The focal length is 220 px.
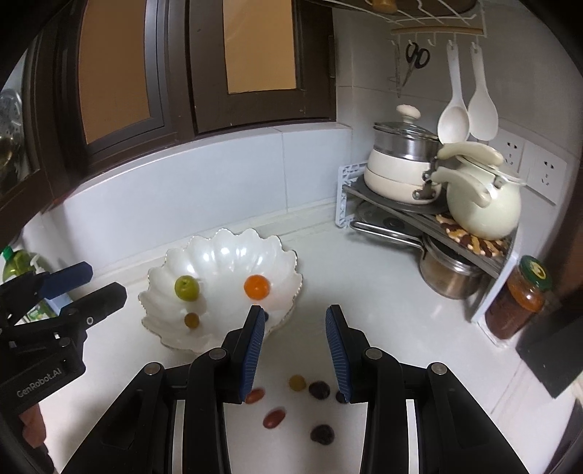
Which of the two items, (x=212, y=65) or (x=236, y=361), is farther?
(x=212, y=65)

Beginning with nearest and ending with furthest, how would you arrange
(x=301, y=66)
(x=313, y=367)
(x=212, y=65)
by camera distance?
(x=313, y=367)
(x=212, y=65)
(x=301, y=66)

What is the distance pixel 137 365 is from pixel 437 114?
722 millimetres

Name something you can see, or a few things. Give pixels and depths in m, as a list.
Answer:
- tabletop [364, 291]: 0.404 m

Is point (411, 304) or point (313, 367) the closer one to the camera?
point (313, 367)

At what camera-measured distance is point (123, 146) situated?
0.386 m

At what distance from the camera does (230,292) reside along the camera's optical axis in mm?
404

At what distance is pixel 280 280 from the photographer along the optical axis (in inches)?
15.35

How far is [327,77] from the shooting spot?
0.444 metres

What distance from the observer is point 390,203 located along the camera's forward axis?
0.398m

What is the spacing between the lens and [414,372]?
0.067 meters

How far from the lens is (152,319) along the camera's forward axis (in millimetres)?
296

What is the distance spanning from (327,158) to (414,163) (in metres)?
0.223

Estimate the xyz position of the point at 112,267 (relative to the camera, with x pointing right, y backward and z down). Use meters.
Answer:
(-0.430, -0.400, 0.039)

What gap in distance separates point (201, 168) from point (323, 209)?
1.049 ft

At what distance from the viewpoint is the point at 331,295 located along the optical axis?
401mm

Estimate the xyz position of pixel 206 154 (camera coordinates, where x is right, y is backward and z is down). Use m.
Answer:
(-0.173, -0.386, -0.188)

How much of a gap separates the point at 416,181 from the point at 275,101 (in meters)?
0.355
